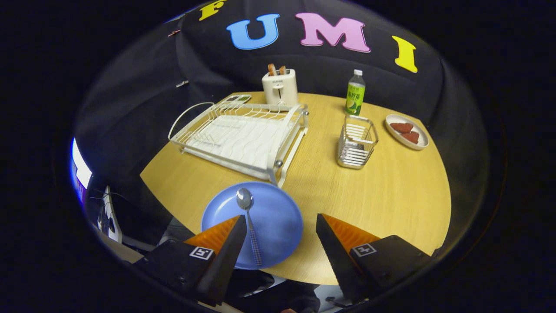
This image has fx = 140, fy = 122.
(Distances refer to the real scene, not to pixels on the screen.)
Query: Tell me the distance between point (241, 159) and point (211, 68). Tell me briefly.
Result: Around 90.9 centimetres, point to point.
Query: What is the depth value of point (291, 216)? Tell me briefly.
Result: 24.1 centimetres from the camera.
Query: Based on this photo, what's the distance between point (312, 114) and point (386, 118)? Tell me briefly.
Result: I'd say 29.6 centimetres.
